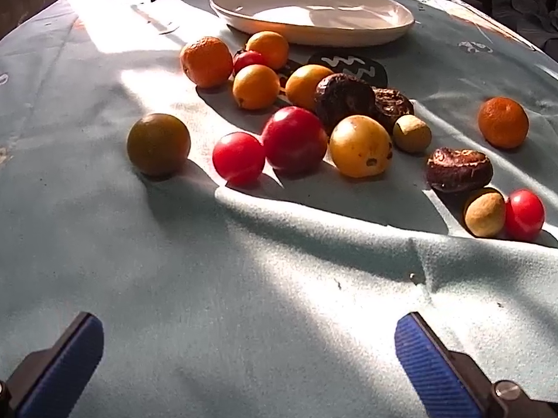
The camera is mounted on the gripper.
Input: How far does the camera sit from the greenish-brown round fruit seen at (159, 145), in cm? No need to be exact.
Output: Looks like 20 cm.
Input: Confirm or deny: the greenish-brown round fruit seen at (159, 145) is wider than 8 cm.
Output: no
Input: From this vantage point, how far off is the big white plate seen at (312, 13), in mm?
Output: The depth is 434 mm.
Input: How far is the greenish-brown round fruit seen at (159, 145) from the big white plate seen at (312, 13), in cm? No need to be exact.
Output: Estimated: 36 cm.
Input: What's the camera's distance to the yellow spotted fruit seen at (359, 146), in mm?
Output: 194 mm.
